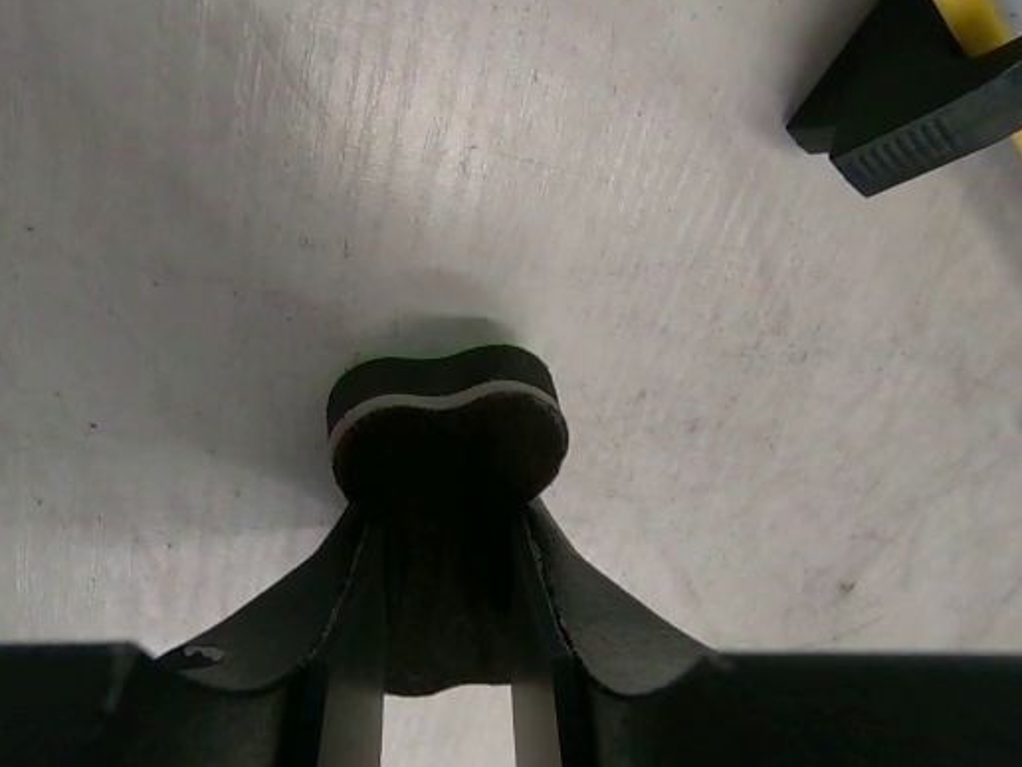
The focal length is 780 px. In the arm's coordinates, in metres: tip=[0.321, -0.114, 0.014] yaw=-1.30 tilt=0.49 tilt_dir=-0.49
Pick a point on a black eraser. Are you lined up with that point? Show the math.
Black eraser: pixel (446, 423)
Spot straight below the gripper: (451, 504)
Gap right in the picture ≈ -0.006 m
Gap up in the picture ≈ 0.028 m
Picture right, in the arm's axes = (cos(yaw), sin(yaw)) = (cos(-1.30), sin(-1.30)) = (0.267, -0.964)
Picture up, in the arm's axes = (-sin(yaw), cos(yaw)) = (0.964, 0.267)
Move = gap right · picture right + gap up · picture up = -0.006 · (0.267, -0.964) + 0.028 · (0.964, 0.267) = (0.025, 0.013) m
Target = tip + move = (0.321, -0.114) + (0.025, 0.013) = (0.346, -0.101) m
Distance to move = √(0.025² + 0.013²) = 0.028 m
Lined up (within 0.02 m)? 0.028 ≥ 0.02, so no
